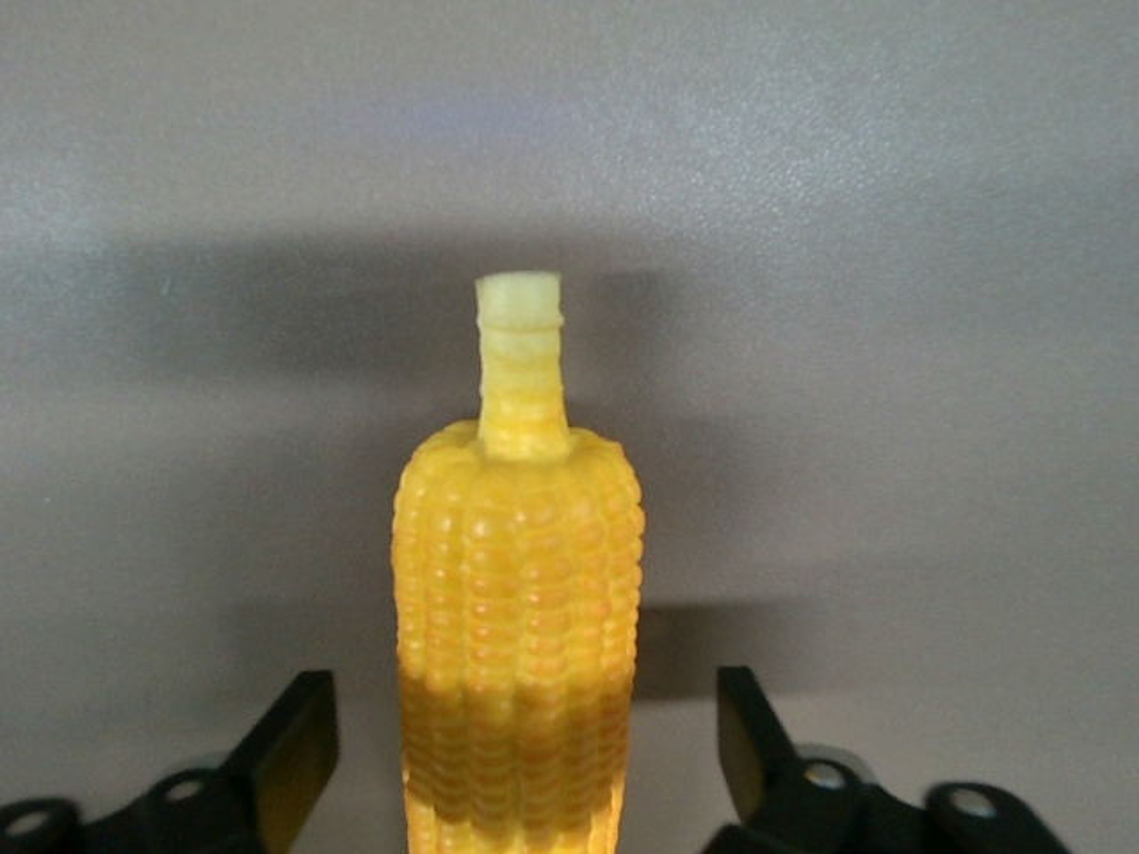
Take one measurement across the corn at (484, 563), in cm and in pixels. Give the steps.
Actual size ≈ 4.8 cm
Edges: (392, 563), (641, 563)
Size in pixels = 641 - 392 = 249 px
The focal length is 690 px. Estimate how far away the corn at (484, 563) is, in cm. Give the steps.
Depth = focal length * actual size / size in pixels = 690 * 4.8 / 249 = 13.3 cm
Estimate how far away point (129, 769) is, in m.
0.181
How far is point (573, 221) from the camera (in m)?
0.144
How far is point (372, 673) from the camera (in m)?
0.172
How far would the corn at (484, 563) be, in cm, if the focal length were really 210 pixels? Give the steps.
Depth = focal length * actual size / size in pixels = 210 * 4.8 / 249 = 4.0 cm
